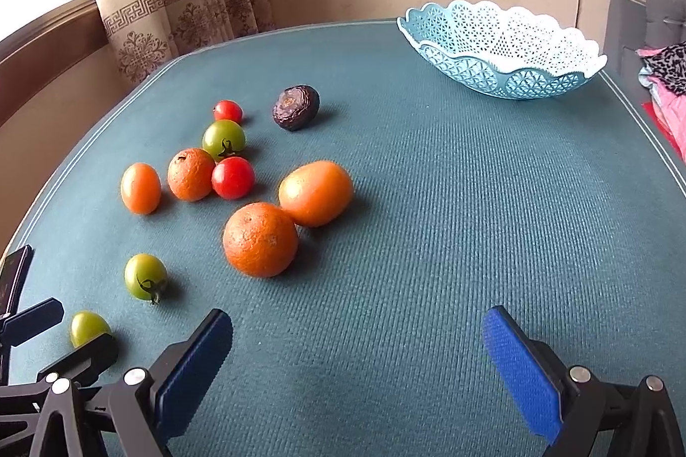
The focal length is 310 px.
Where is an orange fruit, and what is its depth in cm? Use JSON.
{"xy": [260, 236], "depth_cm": 14.1}
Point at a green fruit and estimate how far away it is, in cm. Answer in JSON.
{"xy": [146, 274], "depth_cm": 14.3}
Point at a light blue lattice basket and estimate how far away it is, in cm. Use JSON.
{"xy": [514, 52], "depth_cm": 30.1}
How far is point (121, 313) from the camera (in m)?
0.15
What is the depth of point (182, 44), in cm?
65.4
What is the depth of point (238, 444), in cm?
10.5
